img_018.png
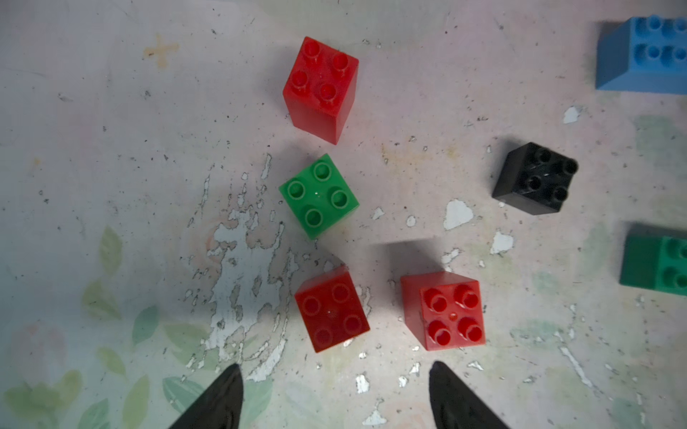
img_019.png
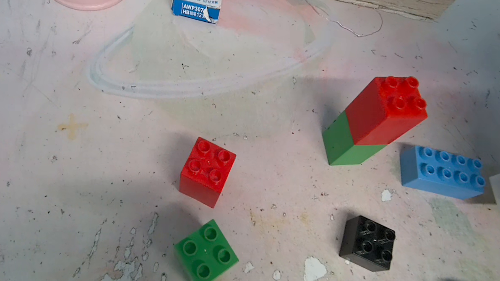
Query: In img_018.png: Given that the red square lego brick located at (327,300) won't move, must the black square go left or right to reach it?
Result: Left.
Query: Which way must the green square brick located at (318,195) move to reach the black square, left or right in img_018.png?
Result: Right.
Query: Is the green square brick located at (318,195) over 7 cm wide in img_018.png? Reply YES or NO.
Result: NO.
